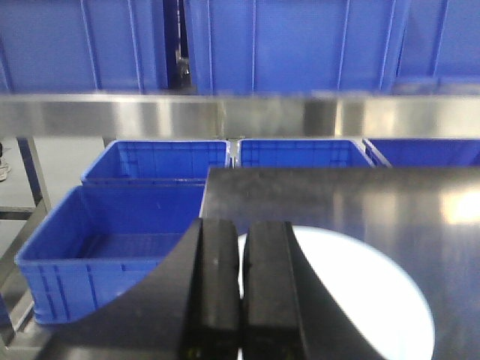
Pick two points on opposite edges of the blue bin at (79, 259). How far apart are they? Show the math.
Physical size ≈ 40.1 cm
Opposite edges: (34, 301), (160, 186)
Apparent size = √((160 − 34)² + (301 − 186)²) = 171 px
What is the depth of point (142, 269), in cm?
75.6
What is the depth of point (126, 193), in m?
1.053
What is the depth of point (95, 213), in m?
1.078
